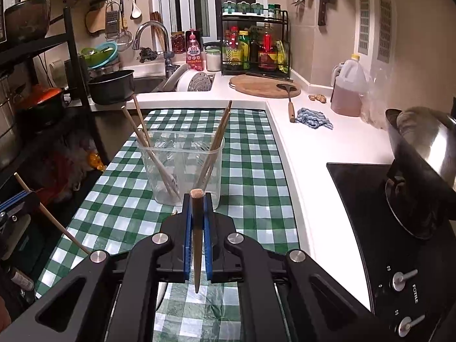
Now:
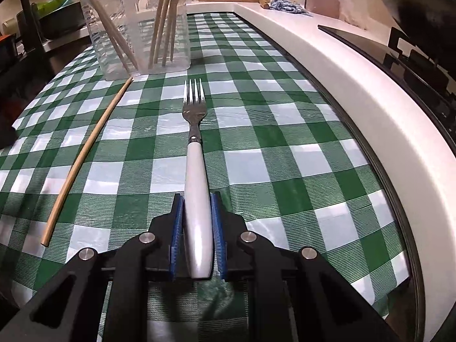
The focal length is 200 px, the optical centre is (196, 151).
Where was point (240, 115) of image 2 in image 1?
hidden
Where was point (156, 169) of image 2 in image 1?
[190, 290]
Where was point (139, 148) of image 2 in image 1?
hidden
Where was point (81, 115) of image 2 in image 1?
[141, 235]
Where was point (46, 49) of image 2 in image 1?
[93, 109]
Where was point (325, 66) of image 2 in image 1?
[303, 235]
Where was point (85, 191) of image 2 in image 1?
hidden
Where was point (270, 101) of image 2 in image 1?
hidden
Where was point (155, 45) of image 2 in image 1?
hidden
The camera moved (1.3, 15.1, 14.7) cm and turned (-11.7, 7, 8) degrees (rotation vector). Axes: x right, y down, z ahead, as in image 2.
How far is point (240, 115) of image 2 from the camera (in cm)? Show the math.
Match in image 1: hidden, so can't triangulate
Depth by eye ≈ 18.8 cm
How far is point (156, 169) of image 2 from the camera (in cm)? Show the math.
Match in image 1: (190, 290)
Lens distortion: too large to triangulate
Depth by eye ≈ 15.4 cm
